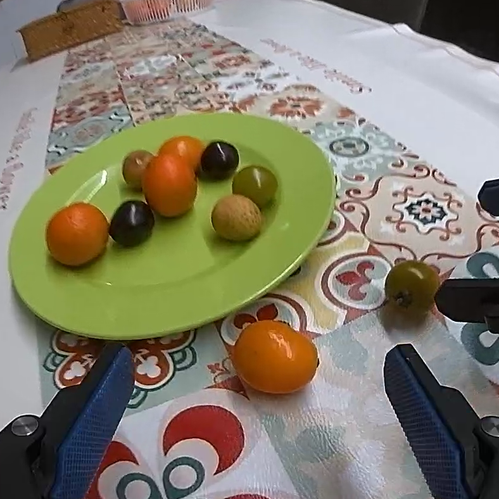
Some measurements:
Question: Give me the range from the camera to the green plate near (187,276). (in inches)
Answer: 8.0 inches

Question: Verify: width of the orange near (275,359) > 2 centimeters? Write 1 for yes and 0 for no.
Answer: 1

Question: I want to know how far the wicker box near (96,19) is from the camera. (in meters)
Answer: 0.752 meters

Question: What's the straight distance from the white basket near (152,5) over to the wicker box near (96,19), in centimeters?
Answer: 14.2 centimeters

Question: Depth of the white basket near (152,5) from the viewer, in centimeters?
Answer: 74.9 centimeters

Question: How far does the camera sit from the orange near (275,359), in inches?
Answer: 5.7 inches

